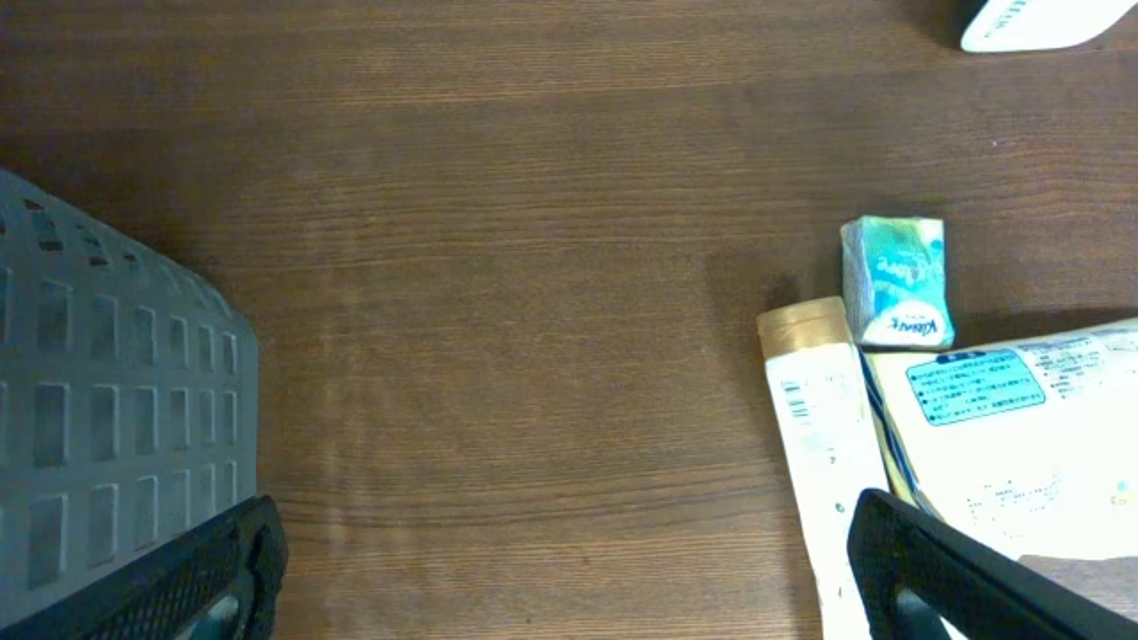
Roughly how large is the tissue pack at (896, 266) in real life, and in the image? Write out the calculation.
Physical size ≈ 7.4 cm
Edge pixels: (895, 218), (899, 346)
Size in pixels = √((899 - 895)² + (346 - 218)²) = 128 px
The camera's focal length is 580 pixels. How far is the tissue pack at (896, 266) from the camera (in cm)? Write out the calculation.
Depth = focal length × physical size / size in pixels = 580 × 7.4 / 128 = 33.5 cm
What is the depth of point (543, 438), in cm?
34.7
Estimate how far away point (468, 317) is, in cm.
36.1
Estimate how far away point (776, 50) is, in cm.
38.3
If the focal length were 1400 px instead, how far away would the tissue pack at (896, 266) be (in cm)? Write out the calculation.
Depth = focal length × physical size / size in pixels = 1400 × 7.4 / 128 = 80.9 cm
